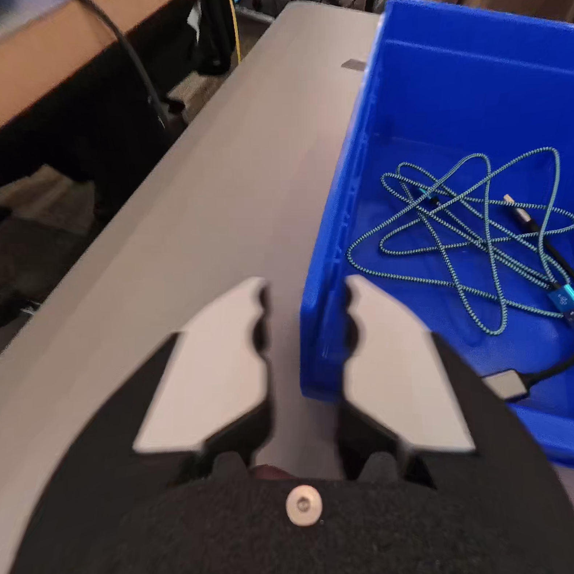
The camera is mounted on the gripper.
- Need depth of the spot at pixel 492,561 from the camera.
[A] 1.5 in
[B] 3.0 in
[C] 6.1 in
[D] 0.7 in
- [A] 1.5 in
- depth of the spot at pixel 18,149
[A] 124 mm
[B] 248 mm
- [B] 248 mm
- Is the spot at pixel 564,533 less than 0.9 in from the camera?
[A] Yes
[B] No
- [B] No
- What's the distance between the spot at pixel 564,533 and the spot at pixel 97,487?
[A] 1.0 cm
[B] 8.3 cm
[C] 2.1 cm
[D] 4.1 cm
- [B] 8.3 cm
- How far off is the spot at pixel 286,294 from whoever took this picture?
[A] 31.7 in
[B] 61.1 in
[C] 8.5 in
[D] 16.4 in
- [C] 8.5 in
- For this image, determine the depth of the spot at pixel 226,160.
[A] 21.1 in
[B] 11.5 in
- [B] 11.5 in
